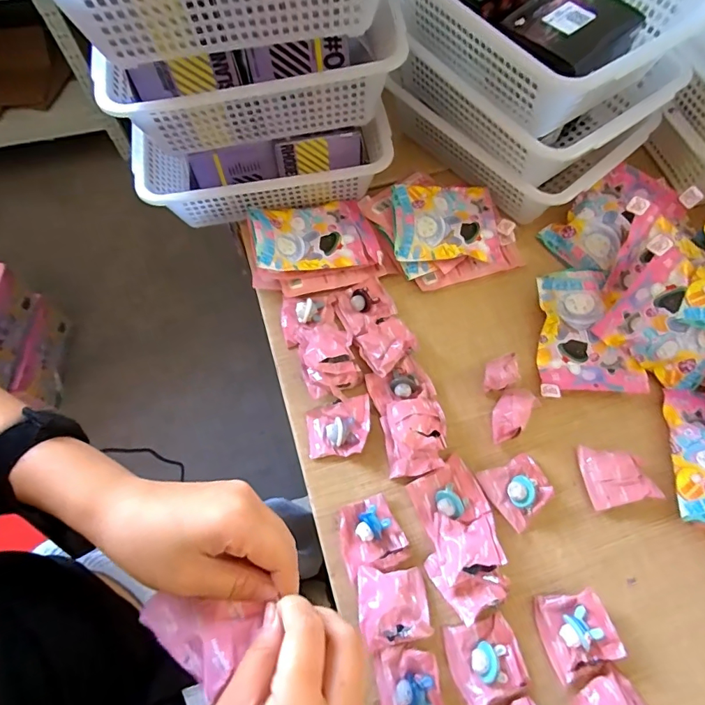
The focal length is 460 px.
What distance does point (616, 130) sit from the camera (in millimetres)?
550

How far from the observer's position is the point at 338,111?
572mm

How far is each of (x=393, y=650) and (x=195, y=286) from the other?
131.7 centimetres

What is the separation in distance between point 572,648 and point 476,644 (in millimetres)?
98

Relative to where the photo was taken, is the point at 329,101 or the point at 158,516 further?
the point at 329,101

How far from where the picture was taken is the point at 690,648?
1.589 ft

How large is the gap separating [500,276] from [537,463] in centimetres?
26.7

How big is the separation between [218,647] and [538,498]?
39.7cm

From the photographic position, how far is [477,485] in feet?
1.768

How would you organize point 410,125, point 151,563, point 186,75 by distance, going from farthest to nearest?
point 410,125, point 186,75, point 151,563

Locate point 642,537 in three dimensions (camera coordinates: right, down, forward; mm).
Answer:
(334, 213, 531)

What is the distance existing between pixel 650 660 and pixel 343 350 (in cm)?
46.3

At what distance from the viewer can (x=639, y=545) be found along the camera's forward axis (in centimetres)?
52.8

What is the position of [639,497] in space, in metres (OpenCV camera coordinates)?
(0.325, 0.164, 0.522)

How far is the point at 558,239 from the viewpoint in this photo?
680 millimetres

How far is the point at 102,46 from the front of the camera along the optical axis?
0.455 metres

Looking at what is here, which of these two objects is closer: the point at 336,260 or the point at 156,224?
the point at 336,260

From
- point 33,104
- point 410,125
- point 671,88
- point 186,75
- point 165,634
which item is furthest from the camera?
point 33,104

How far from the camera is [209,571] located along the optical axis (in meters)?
0.246

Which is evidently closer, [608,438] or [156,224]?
[608,438]

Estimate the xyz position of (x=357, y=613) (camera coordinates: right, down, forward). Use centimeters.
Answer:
(0.6, 27.4, 48.5)

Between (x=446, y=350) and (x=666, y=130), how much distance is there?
18.68 inches

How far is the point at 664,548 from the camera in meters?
0.527
